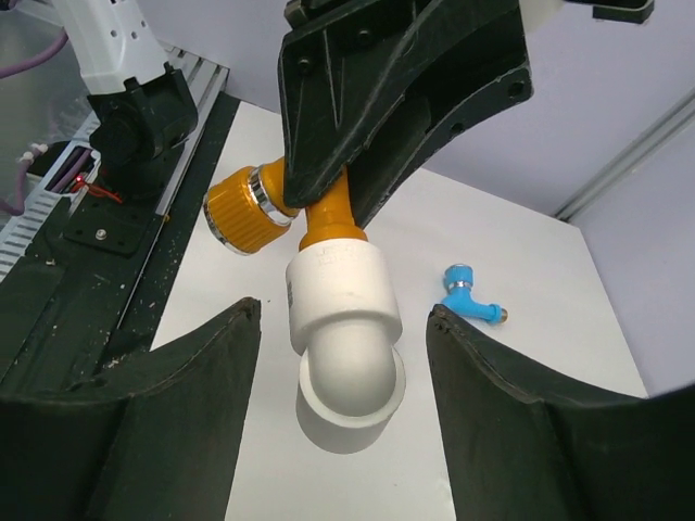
the spot at x=178, y=353 distance from lens ... 4 in
the spot at x=4, y=271 depth (from camera) ... 15 in
3D distance between the spot at x=557, y=295 and the spot at x=627, y=144 ... 13 in
